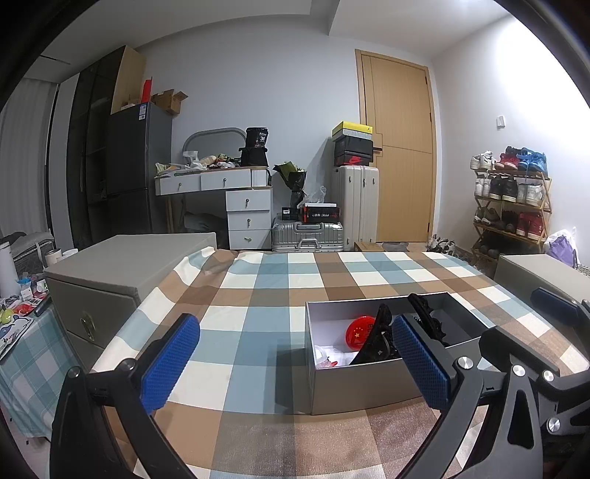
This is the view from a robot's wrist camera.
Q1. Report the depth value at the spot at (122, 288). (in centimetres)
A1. 28.3 cm

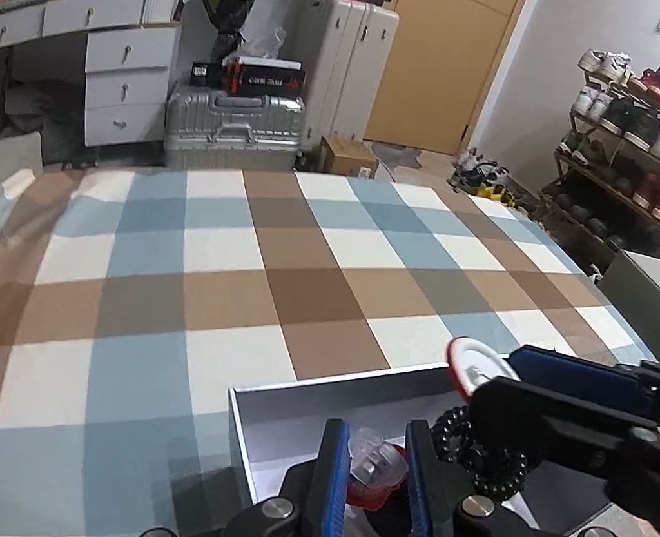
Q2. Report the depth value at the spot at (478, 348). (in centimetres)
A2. 13.0 cm

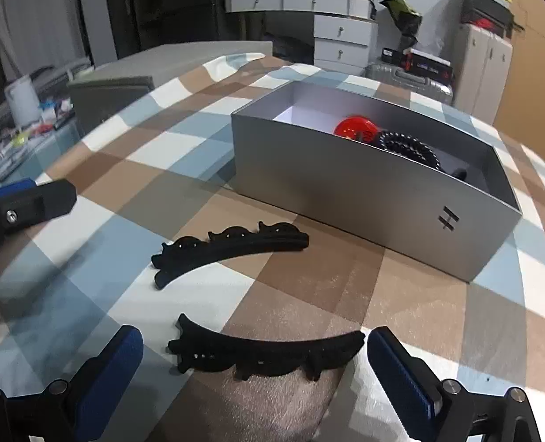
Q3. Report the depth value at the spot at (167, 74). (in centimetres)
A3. 36.6 cm

